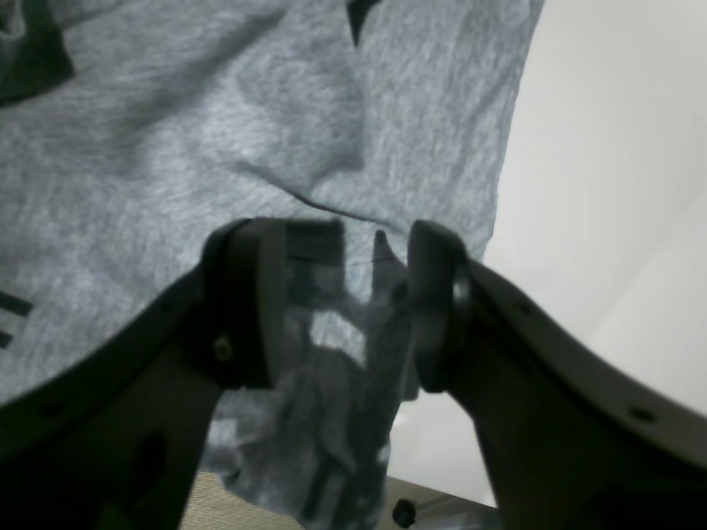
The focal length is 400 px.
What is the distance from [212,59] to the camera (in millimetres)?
144

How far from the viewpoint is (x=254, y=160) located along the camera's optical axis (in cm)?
15.9

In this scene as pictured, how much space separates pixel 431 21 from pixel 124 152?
0.13 meters

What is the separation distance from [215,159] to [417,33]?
9.3 centimetres

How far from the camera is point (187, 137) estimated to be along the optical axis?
15.4 cm

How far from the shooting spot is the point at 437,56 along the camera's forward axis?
0.16m

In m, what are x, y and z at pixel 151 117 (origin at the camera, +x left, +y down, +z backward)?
(0.076, -0.055, -0.148)

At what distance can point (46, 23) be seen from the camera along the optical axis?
0.13 m

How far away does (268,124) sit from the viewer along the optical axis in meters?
0.15

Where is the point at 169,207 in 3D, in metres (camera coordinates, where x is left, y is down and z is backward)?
(0.075, -0.023, -0.162)

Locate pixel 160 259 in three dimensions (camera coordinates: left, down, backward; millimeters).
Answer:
(80, -2, -165)

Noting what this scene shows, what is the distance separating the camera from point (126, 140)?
0.15m

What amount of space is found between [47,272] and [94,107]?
7.0cm

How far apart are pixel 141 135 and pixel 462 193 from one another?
0.14 meters

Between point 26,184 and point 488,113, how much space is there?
0.18 meters

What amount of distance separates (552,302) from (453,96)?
0.419 ft

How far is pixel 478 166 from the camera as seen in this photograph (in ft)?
0.60

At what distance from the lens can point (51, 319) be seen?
0.535 feet
